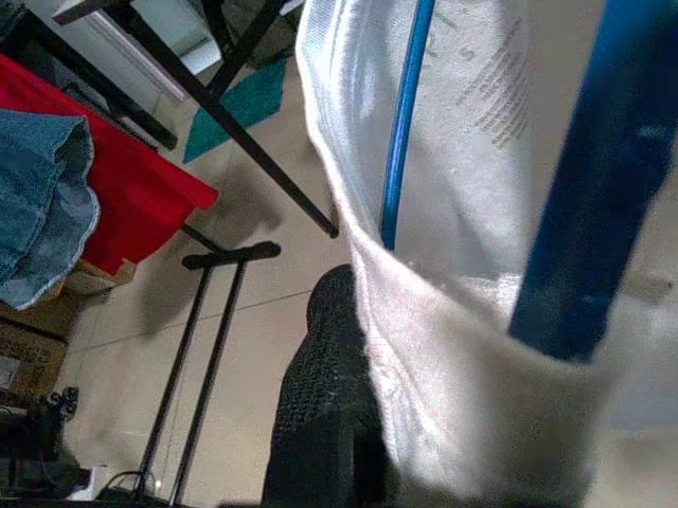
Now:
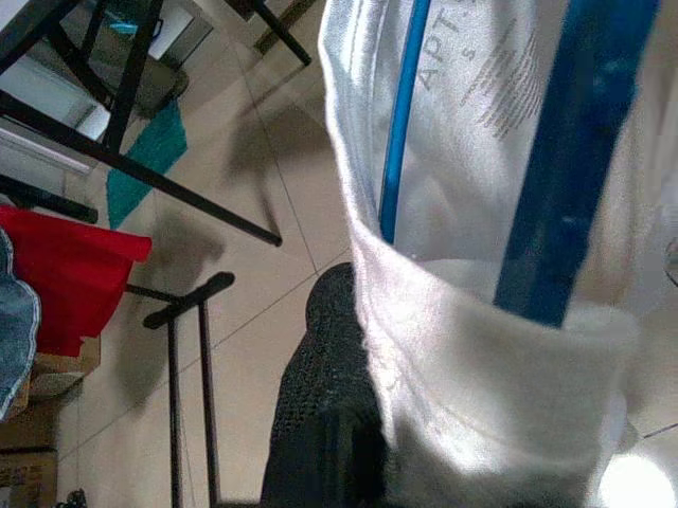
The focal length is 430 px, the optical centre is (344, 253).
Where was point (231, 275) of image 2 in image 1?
[278, 248]
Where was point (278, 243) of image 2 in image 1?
[333, 235]
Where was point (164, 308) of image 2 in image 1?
[206, 254]
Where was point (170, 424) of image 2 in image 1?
[173, 364]
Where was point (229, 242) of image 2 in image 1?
[287, 216]
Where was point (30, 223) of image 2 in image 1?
[114, 138]
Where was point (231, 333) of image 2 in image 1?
[260, 303]
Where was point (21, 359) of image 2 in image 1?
[66, 258]
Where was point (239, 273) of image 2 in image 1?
[287, 249]
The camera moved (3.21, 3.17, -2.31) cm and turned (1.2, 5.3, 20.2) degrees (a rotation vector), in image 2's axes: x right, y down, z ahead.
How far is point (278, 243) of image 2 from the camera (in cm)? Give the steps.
Match in image 1: (333, 235)
Lens distortion: small
Without the rotation = (333, 235) rotated by (-1.2, -5.3, -20.2) degrees = (290, 256)
Disparity in y = 256 - 243 = 13 px
Pixels from centre = 256 - 253 = 3 px
Depth = (focal length × move down - pixels from centre × move ahead) / disparity = (430 × 3.17 - 3 × (-2.31)) / 13 = (1363.1 - (-6.93)) / 13 = 1370.03 / 13 = 105.4 cm
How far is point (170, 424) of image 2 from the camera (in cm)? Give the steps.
Match in image 1: (173, 364)
Lens distortion: small
Without the rotation = (173, 364) rotated by (-1.2, -5.3, -20.2) degrees = (178, 440)
Disparity in y = 440 - 424 = 16 px
Pixels from centre = 440 - 253 = 187 px
Depth = (focal length × move down - pixels from centre × move ahead) / disparity = (430 × 3.17 - 187 × (-2.31)) / 16 = (1363.1 - (-431.97)) / 16 = 1795.07 / 16 = 112.2 cm
